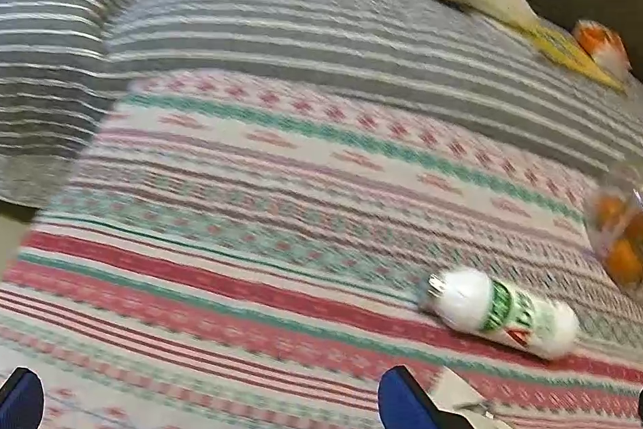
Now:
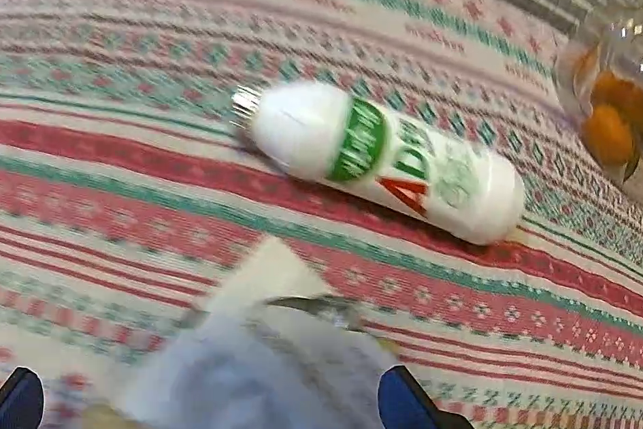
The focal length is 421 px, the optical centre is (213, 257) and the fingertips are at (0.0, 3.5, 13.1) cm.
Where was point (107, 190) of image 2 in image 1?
[346, 342]
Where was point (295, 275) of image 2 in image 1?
[461, 390]
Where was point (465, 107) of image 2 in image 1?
[534, 263]
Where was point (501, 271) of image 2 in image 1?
[563, 373]
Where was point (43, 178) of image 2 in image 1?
[295, 331]
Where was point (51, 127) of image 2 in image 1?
[290, 291]
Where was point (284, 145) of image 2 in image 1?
[457, 312]
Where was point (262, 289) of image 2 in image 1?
[448, 401]
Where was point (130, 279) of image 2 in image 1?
[370, 402]
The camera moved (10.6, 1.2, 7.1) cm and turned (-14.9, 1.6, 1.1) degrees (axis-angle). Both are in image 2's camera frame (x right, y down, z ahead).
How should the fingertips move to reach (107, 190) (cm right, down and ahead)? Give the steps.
In image 1: (346, 342)
Lens distortion: small
Corrected for the turn = (346, 342) rotated by (14.9, -1.6, -1.1) degrees = (331, 229)
Disparity in x = 331 - 107 = 224 px
Pixels from centre = 331 - 213 = 118 px
Depth = (focal length · move right - pixels from centre · move ahead) / disparity = (421 · 10.6 - 118 · 7.1) / 224 = (4462.6 - 837.8) / 224 = 3624.8 / 224 = 16.2 cm
Right of the camera ≈ -4.2 cm
Down from the camera ≈ -2.7 cm
From the fingertips = (right, down, depth) - fingertips = (-4.2, -2.7, 16.2) - (0.0, 3.5, 13.1) = (-4.2, -6.2, 3.1) cm
Between the fingers? no
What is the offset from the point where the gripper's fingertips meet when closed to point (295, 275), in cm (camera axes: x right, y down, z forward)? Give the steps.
In image 1: (461, 390)
Lens distortion: too large to triangulate
Depth ≈ 14.3 cm
Right of the camera = (x - centre x) · depth / focal length = (295 - 213) · 14.3 / 421 = 2.8 cm
Down from the camera = (y - centre y) · depth / focal length = (275 - 257) · 14.3 / 421 = 0.6 cm
From the fingertips = (right, down, depth) - fingertips = (2.8, 0.6, 14.3) - (0.0, 3.5, 13.1) = (2.8, -2.9, 1.2) cm
Between the fingers? no
